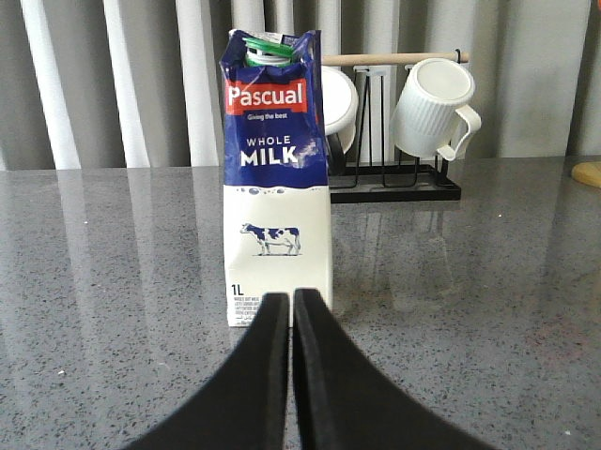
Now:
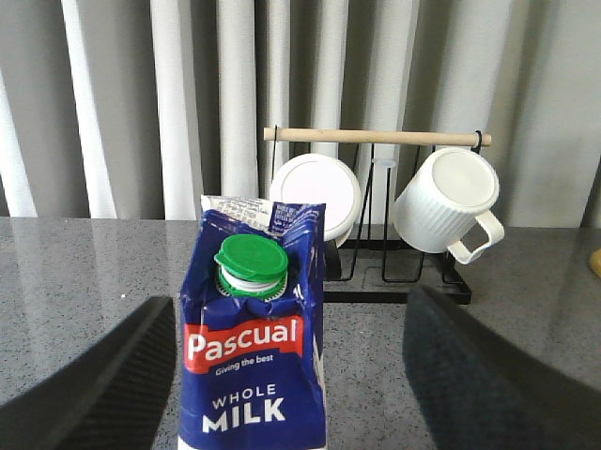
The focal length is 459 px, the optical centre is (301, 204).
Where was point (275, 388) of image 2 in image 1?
[289, 139]
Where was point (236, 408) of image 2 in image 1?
[263, 150]
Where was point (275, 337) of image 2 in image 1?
[287, 100]
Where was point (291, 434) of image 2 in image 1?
[302, 173]
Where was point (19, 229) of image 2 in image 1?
[67, 175]
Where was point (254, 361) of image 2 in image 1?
[273, 116]
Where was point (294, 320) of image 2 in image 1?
[299, 83]
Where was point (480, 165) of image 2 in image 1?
[458, 70]
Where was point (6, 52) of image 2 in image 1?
[53, 20]
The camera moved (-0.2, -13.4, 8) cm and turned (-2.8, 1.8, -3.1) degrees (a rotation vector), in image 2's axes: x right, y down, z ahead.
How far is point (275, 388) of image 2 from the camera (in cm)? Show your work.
Same point in image 1: (289, 139)
Lens distortion: small
Without the rotation = (289, 139) rotated by (2.8, -1.8, 3.1) degrees = (279, 115)
Disparity in y = 115 - 388 = -273 px
Pixels from centre = 115 - 204 = -89 px
Depth = (focal length × move down - pixels from centre × move ahead) / disparity = (459 × (-13.4) - (-89) × 8) / (-273) = (-6150.6 - (-712)) / (-273) = -5438.6 / (-273) = 19.9 cm
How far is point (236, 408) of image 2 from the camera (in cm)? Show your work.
Same point in image 1: (263, 150)
Lens distortion: small
Without the rotation = (263, 150) rotated by (2.8, -1.8, 3.1) degrees = (252, 125)
Disparity in y = 125 - 408 = -283 px
Pixels from centre = 125 - 204 = -79 px
Depth = (focal length × move down - pixels from centre × move ahead) / disparity = (459 × (-13.4) - (-79) × 8) / (-283) = (-6150.6 - (-632)) / (-283) = -5518.6 / (-283) = 19.5 cm
